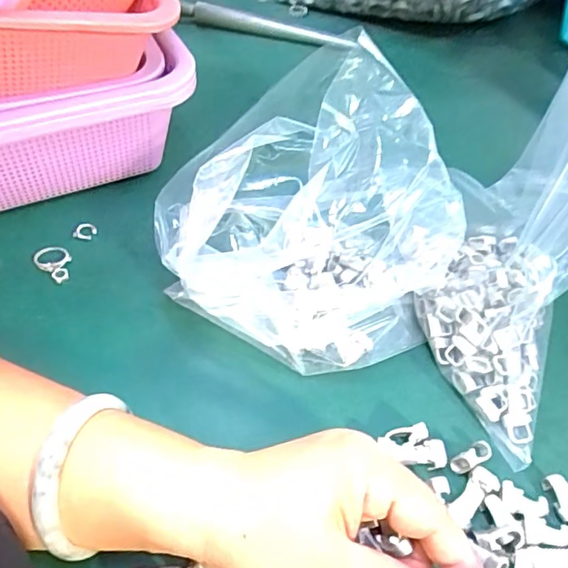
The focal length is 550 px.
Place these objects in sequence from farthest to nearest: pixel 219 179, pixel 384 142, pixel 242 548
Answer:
pixel 219 179
pixel 384 142
pixel 242 548

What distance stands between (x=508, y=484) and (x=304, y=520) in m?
0.14

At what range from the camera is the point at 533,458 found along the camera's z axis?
30.3cm

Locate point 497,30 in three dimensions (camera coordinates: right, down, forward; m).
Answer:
(0.258, -0.306, 0.660)

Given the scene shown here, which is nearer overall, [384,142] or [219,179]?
[384,142]

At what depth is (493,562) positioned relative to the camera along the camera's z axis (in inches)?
9.85

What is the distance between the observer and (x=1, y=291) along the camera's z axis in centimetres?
35.2

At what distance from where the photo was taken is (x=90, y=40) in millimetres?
323

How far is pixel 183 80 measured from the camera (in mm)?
367

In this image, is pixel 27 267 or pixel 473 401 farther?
pixel 27 267

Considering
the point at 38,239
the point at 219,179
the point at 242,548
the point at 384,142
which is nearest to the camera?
the point at 242,548

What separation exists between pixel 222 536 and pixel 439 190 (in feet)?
0.69

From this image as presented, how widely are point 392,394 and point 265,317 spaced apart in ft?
0.29

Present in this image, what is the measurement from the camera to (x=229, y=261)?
0.987 feet

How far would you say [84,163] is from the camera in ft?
1.25

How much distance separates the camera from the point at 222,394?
0.32m

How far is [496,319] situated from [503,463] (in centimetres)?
8.8

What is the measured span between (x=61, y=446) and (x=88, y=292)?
15.4 centimetres

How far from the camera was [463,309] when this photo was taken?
346mm

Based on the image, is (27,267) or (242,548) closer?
(242,548)

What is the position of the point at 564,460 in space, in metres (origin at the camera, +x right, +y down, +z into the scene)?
(0.155, 0.098, 0.303)

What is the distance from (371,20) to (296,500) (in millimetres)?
602

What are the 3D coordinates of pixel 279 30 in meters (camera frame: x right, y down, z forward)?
(-0.005, -0.273, 0.590)
